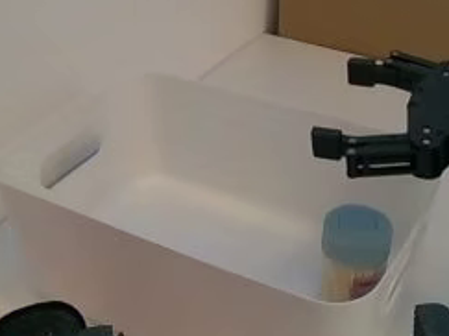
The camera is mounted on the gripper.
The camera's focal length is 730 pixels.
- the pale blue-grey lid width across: 4.5 centimeters
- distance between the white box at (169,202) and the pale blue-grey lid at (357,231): 21.6 centimeters
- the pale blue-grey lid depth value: 50.8 centimeters
